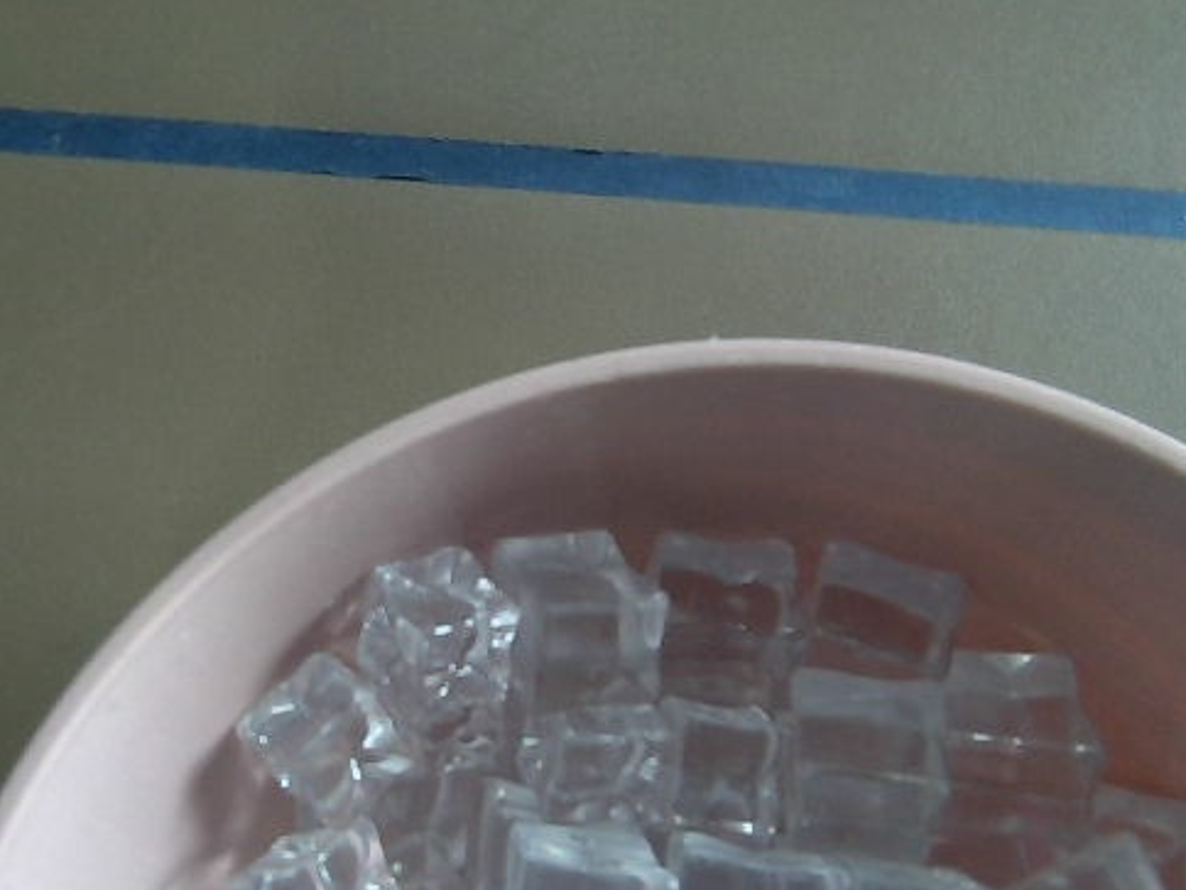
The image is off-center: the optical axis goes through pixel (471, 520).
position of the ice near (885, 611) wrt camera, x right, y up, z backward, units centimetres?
[6.7, -1.5, -18.3]
